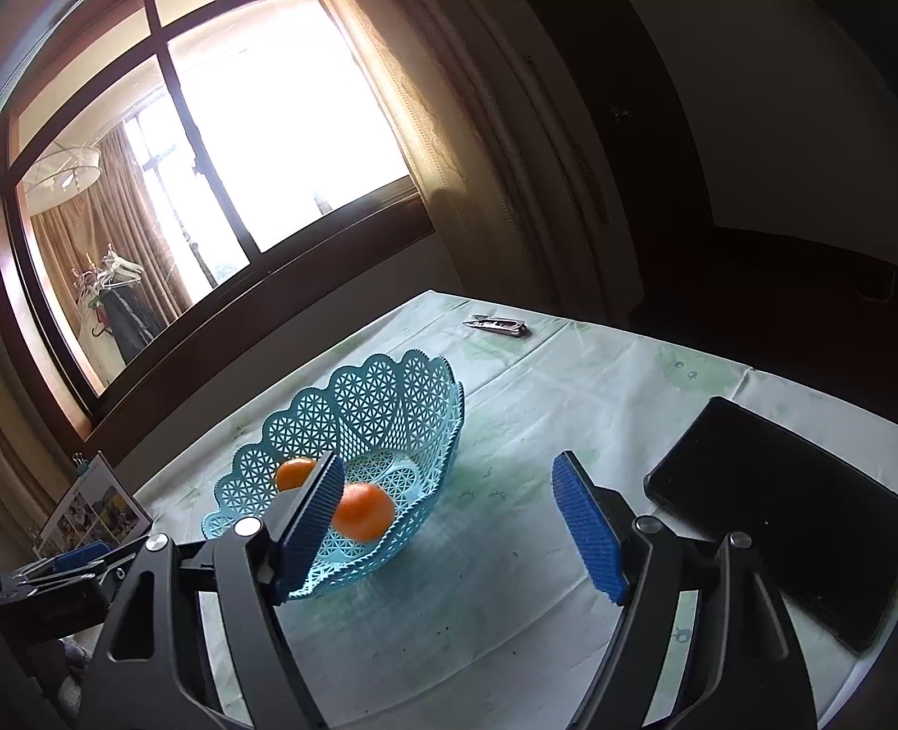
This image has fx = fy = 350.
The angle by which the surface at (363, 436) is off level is 36 deg.
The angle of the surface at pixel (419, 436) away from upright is 54 deg.
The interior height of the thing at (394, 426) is 5.3 centimeters.
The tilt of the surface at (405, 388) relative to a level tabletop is 53 deg.
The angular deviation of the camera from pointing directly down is 63 deg.
